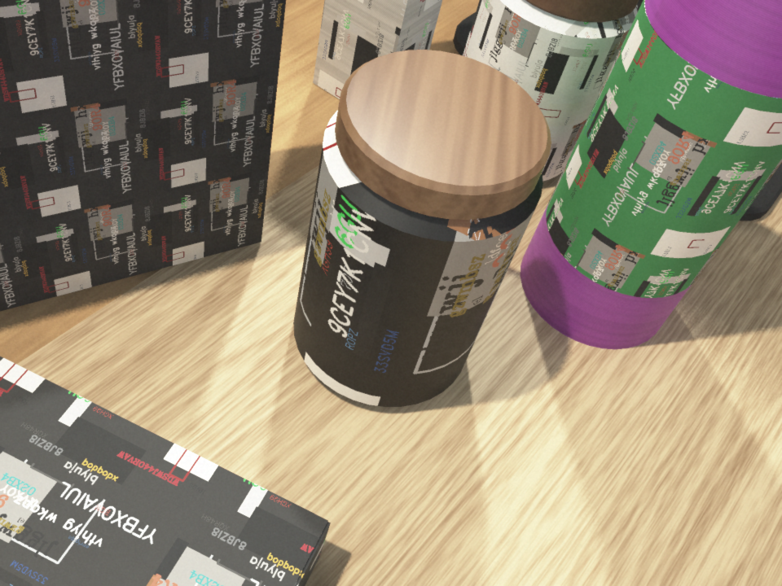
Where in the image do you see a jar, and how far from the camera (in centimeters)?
(415, 222), 26.9 centimeters

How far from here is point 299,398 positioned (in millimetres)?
351

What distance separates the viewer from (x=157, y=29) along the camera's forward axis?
284 mm

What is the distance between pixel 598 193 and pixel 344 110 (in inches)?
4.92

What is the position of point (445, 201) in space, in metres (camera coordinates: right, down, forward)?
(0.017, -0.028, 0.261)

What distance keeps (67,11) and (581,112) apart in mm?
255

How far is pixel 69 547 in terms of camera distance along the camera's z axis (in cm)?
26.5

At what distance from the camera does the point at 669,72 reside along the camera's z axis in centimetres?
29.6

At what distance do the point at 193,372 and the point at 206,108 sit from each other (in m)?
0.11

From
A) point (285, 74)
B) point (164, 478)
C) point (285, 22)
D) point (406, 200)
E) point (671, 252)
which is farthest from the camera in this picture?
point (285, 22)

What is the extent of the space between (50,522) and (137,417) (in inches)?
2.70

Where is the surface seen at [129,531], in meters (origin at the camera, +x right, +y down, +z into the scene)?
(-0.084, 0.077, 0.271)

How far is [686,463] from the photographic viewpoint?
0.37m

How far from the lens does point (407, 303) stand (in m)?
0.30

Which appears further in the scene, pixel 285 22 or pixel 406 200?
pixel 285 22

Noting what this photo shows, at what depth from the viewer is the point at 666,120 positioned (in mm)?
305

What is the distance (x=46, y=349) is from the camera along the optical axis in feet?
1.13

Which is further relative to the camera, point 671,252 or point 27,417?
point 671,252
